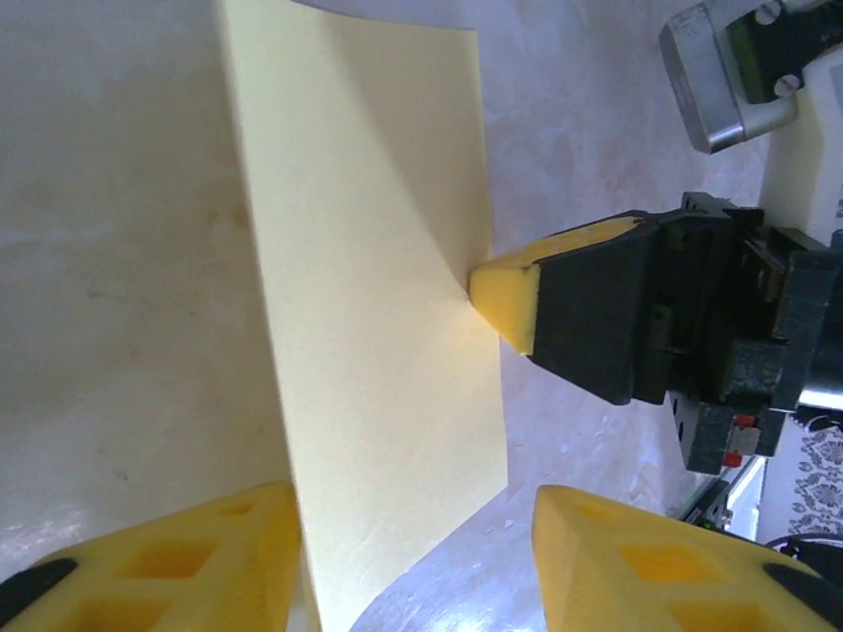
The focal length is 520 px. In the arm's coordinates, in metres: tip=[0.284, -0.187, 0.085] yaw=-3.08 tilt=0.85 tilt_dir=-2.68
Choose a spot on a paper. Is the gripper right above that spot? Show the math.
Paper: at (358, 112)
Where the gripper would land: (231, 416)
Error right in the picture ≈ 0.042 m
Error up in the picture ≈ 0.087 m
Picture right, in the arm's axes = (cos(yaw), sin(yaw)) = (cos(-3.08), sin(-3.08)) = (-0.998, -0.062)
Picture up, in the arm's axes = (-sin(yaw), cos(yaw)) = (0.062, -0.998)
Move = error right × picture right + error up × picture up = 0.042 × (-0.998, -0.062) + 0.087 × (0.062, -0.998) = (-0.037, -0.089) m
Goal = tip + move = (0.284, -0.187) + (-0.037, -0.089) = (0.247, -0.276) m
Distance to move = √((-0.037)² + (-0.089)²) = 0.096 m
Lined up (within 0.02 m)? 0.096 ≥ 0.02, so no
